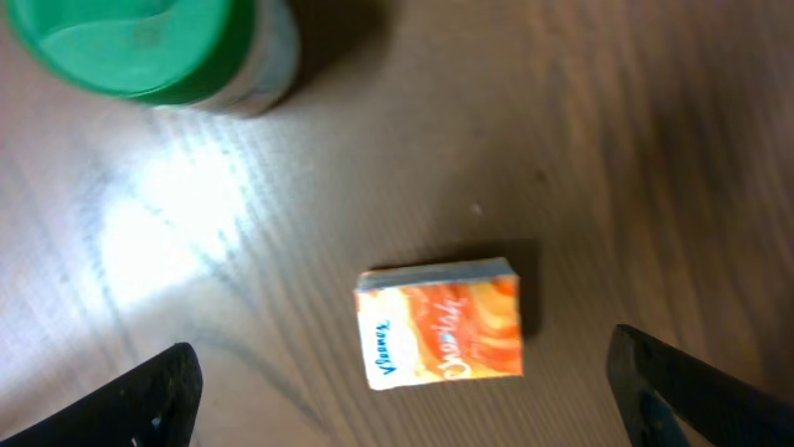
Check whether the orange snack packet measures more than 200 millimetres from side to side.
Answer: Nope
